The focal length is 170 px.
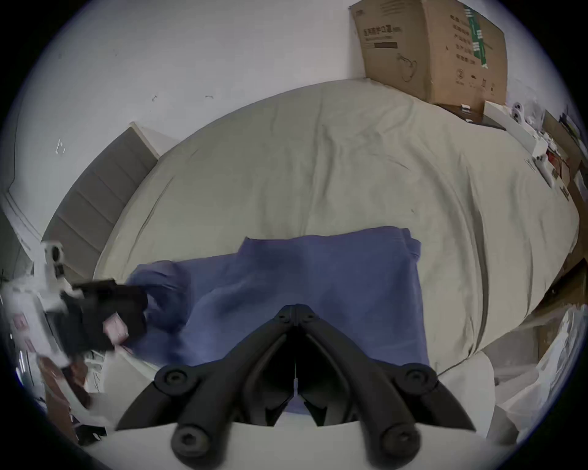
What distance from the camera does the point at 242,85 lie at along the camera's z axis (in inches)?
28.34

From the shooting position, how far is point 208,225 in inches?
10.62

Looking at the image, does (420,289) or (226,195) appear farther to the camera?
(226,195)

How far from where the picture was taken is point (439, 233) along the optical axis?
5.89 inches

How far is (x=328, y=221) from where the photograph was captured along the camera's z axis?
0.666 ft

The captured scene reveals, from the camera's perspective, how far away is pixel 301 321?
8.3 cm

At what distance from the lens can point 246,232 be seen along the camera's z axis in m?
0.233

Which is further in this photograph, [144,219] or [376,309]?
[144,219]

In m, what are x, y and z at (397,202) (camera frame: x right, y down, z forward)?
(0.127, -0.040, 0.187)

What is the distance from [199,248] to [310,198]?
185 millimetres

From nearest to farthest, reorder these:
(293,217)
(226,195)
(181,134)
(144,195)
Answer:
(293,217), (226,195), (144,195), (181,134)

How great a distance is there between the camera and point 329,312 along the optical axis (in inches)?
5.78

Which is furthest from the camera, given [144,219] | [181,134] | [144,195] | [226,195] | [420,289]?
[181,134]

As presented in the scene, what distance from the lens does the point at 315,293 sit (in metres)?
0.160

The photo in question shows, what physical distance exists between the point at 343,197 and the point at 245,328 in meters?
0.192

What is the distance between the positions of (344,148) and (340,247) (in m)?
0.197

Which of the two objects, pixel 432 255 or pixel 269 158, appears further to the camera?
pixel 269 158

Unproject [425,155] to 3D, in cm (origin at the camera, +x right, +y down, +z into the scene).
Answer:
(21.8, -13.2, 21.5)

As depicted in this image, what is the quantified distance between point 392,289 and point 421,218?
93 mm

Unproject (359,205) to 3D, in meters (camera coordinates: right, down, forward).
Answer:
(0.081, -0.036, 0.202)

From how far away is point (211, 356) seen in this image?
144 mm

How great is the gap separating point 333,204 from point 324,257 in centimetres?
7.5

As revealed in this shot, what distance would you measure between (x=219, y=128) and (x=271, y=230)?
0.712 metres
